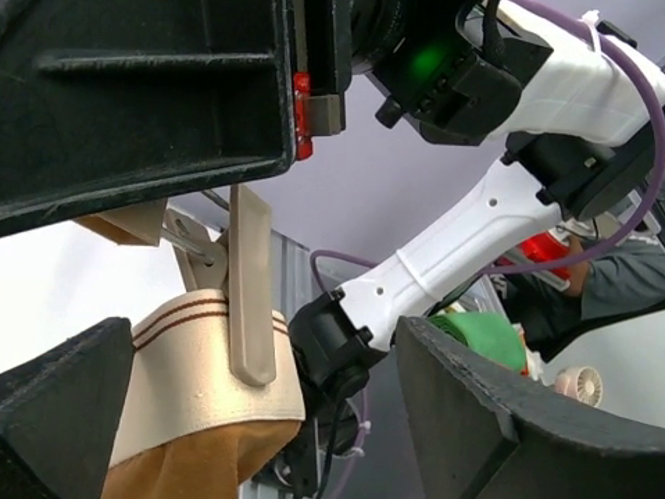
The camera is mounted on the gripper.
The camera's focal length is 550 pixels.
what depth is the clip at
5.8 inches
